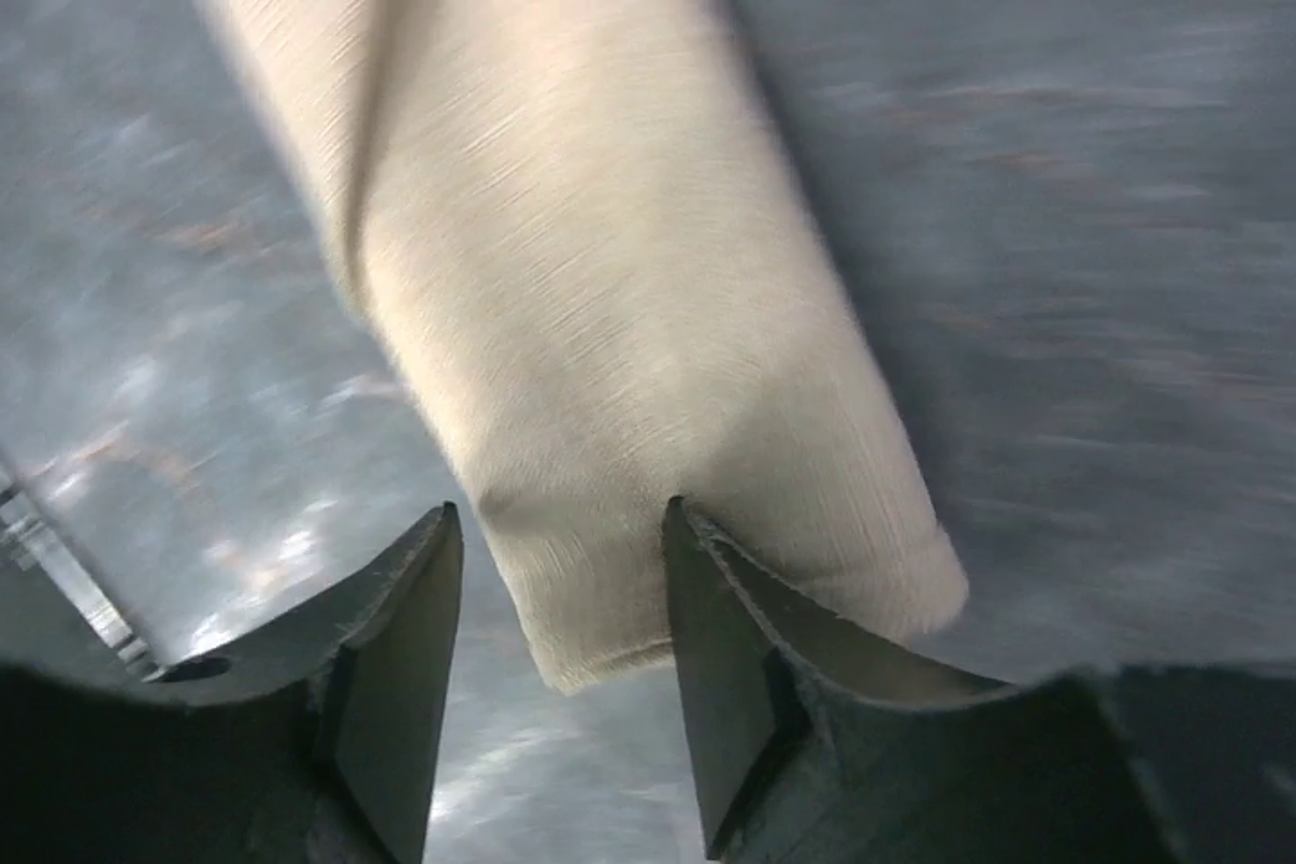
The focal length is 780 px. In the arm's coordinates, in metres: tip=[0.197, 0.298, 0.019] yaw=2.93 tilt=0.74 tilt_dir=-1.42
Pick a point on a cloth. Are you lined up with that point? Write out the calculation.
Cloth: at (584, 270)
Going straight down, the gripper lands at: (570, 516)
Offset right in the picture: about 0.003 m
Offset up in the picture: about 0.048 m
Picture right, in the arm's axes = (cos(yaw), sin(yaw)) = (cos(2.93), sin(2.93)) = (-0.978, 0.210)
Picture up, in the arm's axes = (-sin(yaw), cos(yaw)) = (-0.210, -0.978)
Move = offset right * picture right + offset up * picture up = 0.003 * (-0.978, 0.210) + 0.048 * (-0.210, -0.978) = (-0.013, -0.046) m
New position = tip + move = (0.197, 0.298) + (-0.013, -0.046) = (0.184, 0.252) m
Length of the move = sqrt((-0.013)^2 + (-0.046)^2) = 0.048 m
Lined up (within 0.02 m)? 0.048 >= 0.02, so no
